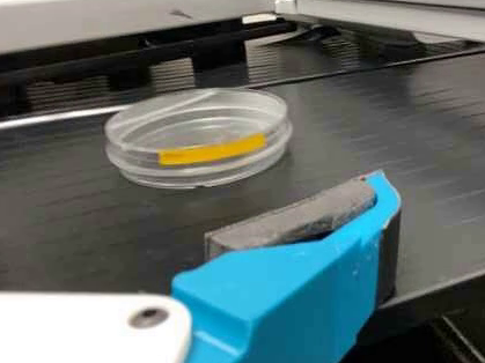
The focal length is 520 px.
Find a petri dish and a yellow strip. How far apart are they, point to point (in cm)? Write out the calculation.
Petri dish: pixel (215, 155), depth ≈ 23.2 cm
Yellow strip: pixel (192, 155), depth ≈ 22.9 cm
Offset across the image ≈ 1.0 cm
Depth offset = 23.2 - 22.9 = 0.3 cm
Total distance = √(offset across the image² + depth offset²) = √(1.0² + 0.3²) = 1.0 cm
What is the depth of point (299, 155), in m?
0.265
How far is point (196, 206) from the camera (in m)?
0.220
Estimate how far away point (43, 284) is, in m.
0.173
